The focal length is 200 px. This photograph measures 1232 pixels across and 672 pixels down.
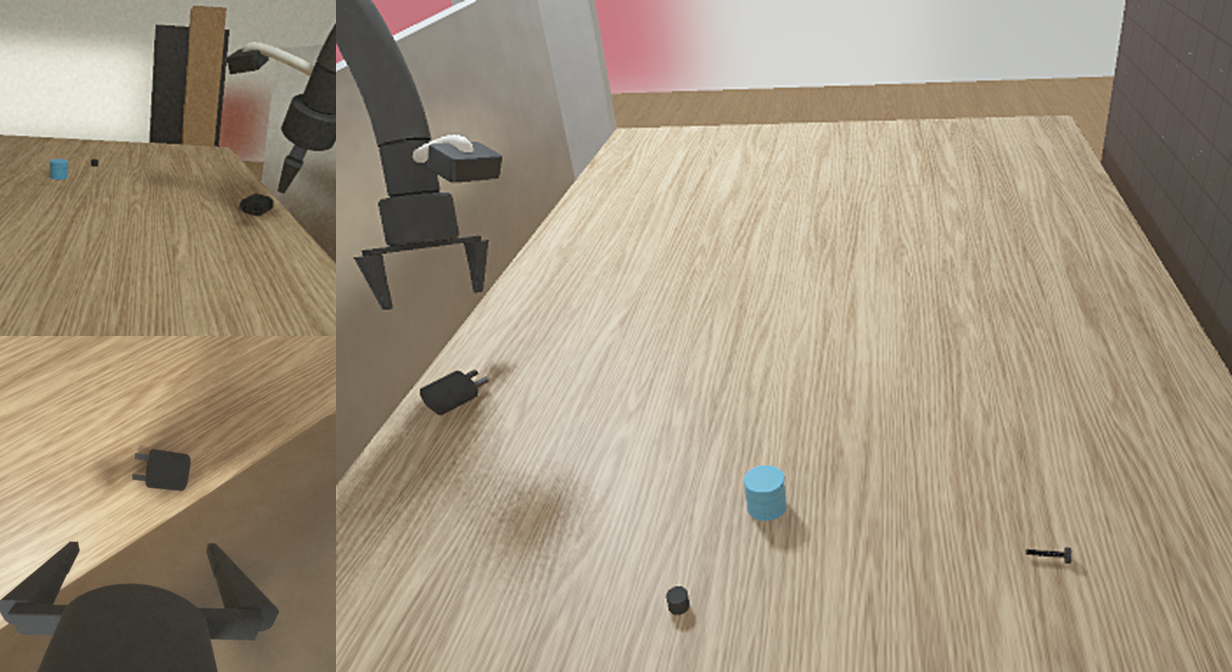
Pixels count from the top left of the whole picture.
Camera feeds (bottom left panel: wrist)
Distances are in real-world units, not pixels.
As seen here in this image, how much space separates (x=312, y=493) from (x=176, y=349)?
11.78 inches

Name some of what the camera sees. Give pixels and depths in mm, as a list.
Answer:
- plug (164, 470): 208 mm

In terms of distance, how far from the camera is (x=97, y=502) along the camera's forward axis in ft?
0.700

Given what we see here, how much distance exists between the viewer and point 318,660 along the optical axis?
0.166 m

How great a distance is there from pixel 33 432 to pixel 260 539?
31.6 cm

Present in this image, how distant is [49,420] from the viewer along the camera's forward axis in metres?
0.181

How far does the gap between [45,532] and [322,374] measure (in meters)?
0.401

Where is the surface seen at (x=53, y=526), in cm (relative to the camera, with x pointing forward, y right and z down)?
(20.2, -12.4, 2.5)

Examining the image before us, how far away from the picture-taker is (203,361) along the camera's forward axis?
223 mm

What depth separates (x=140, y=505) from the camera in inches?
9.13

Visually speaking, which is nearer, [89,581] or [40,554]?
[40,554]

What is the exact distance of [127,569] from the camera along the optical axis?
39.1cm

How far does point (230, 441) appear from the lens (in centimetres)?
25.6

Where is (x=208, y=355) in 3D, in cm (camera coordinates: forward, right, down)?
(22.4, 4.4, -16.4)

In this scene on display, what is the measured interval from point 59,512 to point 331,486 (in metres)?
0.397

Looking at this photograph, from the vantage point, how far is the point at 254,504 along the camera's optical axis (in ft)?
1.277
